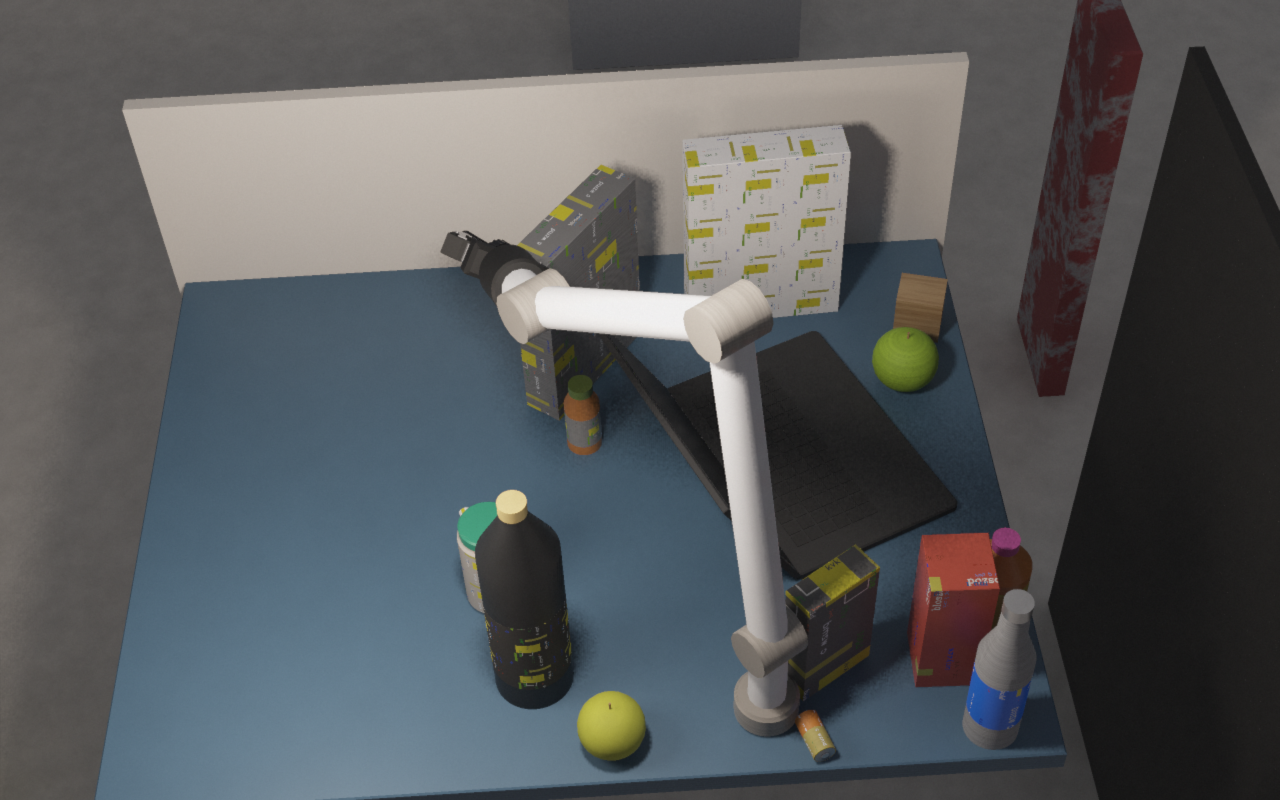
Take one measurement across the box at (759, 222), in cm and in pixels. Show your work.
Real span ≈ 20.6 cm
Opposite edges: (683, 223), (844, 221)
Apparent span = √((844 - 683)² + (223 - 221)²) = 161 px
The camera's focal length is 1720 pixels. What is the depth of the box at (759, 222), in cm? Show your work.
Depth = focal length × real span / apparent span = 1720 × 20.6 / 161 = 220.1 cm
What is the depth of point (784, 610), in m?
1.747
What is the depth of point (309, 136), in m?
2.194
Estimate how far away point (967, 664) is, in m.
1.869
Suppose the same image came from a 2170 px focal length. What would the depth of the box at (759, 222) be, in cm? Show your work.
Depth = focal length × real span / apparent span = 2170 × 20.6 / 161 = 277.7 cm
